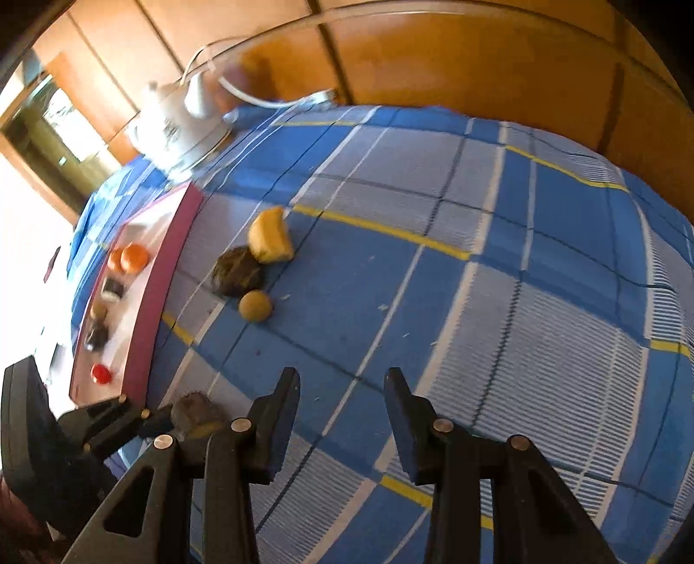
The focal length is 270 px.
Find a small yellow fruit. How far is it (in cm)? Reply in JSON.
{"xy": [254, 306], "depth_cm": 18.6}
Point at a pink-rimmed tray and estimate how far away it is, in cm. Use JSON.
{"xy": [160, 226], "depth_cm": 31.6}
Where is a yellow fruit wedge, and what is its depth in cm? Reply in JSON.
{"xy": [268, 234], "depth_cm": 19.6}
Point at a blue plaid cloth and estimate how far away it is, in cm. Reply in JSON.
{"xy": [490, 259], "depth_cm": 16.9}
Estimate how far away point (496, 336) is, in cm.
14.8
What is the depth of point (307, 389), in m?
0.167
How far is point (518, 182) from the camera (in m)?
0.189
